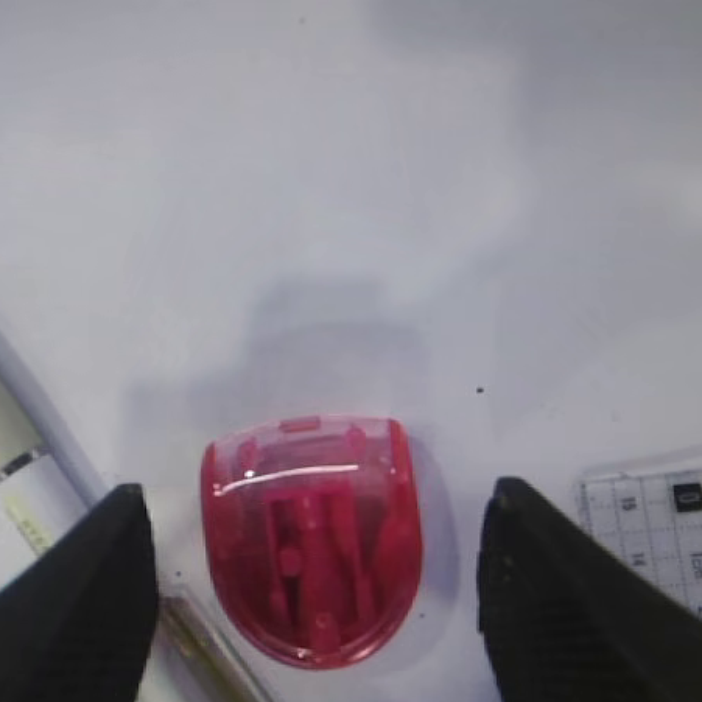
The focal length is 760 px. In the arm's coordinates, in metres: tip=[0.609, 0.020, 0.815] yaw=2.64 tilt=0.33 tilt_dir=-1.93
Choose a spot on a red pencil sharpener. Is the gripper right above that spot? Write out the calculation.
Red pencil sharpener: at (315, 534)
Going straight down, the gripper lands at: (312, 485)
Error right in the image ≈ 0.001 m
Error up in the image ≈ -0.008 m
Image right, in the arm's axes = (cos(yaw), sin(yaw)) = (cos(2.64), sin(2.64)) = (-0.877, 0.481)
Image up, in the arm's axes = (-sin(yaw), cos(yaw)) = (-0.481, -0.877)
Move = error right × image right + error up × image up = 0.001 × (-0.877, 0.481) + (-0.008) × (-0.481, -0.877) = (0.003, 0.007) m
Goal = tip + move = (0.609, 0.020) + (0.003, 0.007) = (0.612, 0.027) m
Length of the move = √(0.003² + 0.007²) = 0.008 m
Lined up (within 0.02 m)? 0.008 < 0.02, so yes
